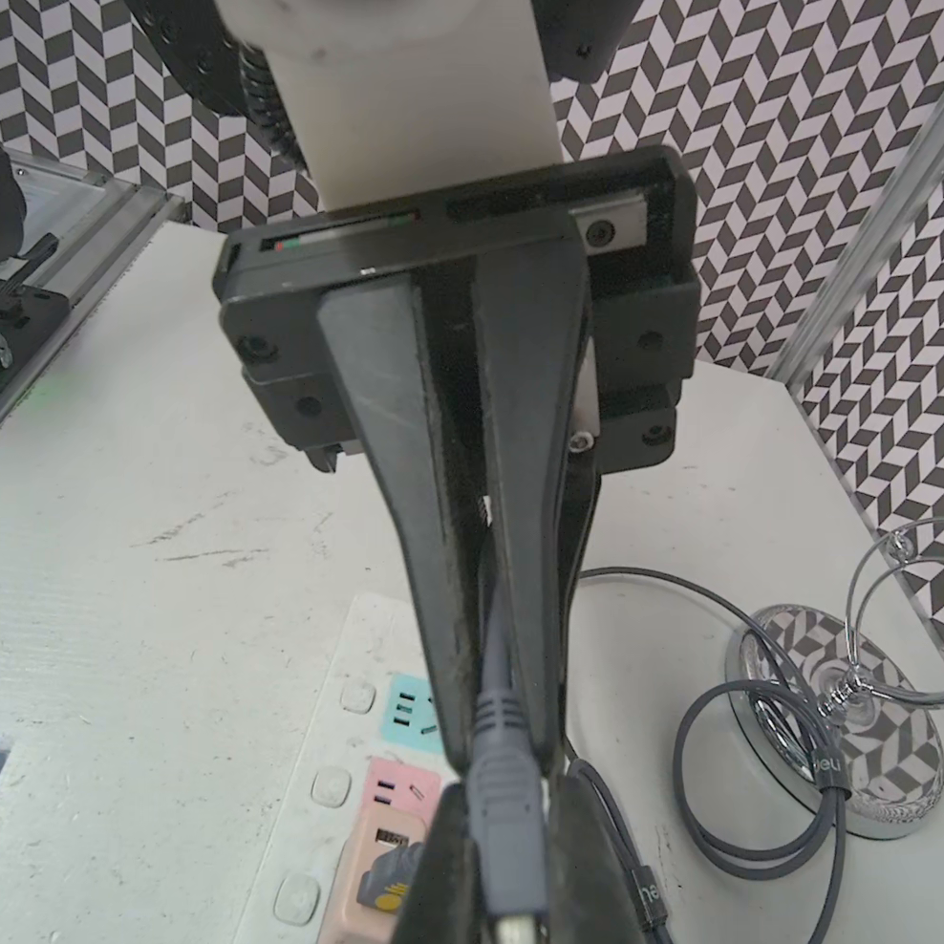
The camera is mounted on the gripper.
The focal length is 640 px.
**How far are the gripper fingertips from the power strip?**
26.2 cm

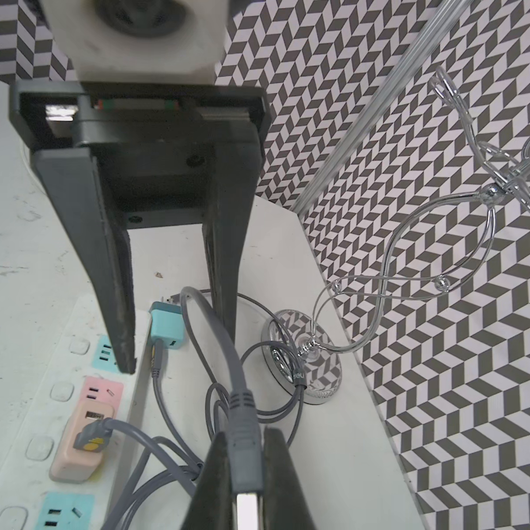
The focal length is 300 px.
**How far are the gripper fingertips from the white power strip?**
21.0 cm

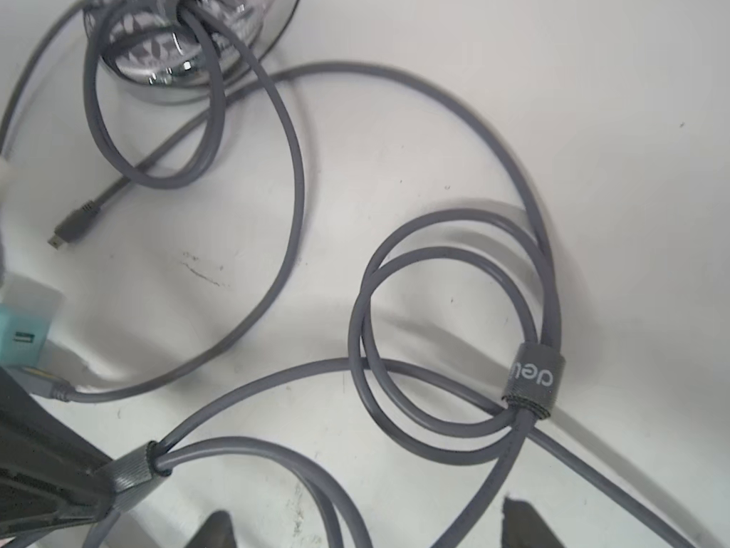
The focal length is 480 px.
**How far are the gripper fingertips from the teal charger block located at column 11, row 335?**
23.0 cm

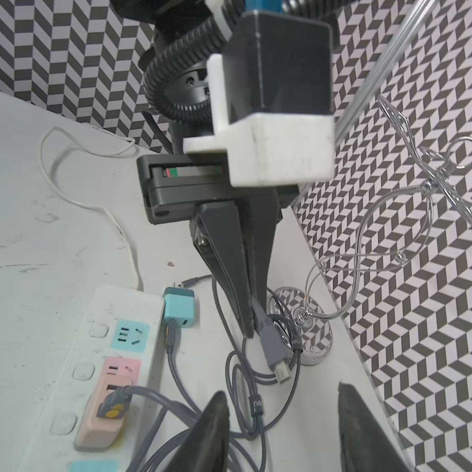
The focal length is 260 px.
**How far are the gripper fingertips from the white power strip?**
29.2 cm

